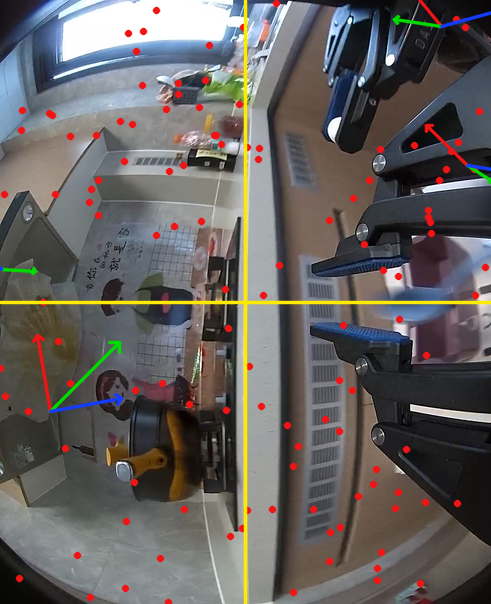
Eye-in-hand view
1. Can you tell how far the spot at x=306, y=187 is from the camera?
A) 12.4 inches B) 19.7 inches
B
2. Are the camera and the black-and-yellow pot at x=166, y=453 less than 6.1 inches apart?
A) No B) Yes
A
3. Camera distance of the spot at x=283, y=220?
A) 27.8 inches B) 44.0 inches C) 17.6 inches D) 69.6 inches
C
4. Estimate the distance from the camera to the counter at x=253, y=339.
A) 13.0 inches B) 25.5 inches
A
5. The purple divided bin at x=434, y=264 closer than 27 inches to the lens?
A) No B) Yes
B
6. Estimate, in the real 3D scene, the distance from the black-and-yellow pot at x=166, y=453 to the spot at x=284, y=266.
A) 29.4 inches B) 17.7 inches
B
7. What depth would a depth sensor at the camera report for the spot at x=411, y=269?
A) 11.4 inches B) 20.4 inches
A
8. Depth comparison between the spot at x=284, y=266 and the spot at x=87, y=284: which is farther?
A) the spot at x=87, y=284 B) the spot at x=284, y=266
A
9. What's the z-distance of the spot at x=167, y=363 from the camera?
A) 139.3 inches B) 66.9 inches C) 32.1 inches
C
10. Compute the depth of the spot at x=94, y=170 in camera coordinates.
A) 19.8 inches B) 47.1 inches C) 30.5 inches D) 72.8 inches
C
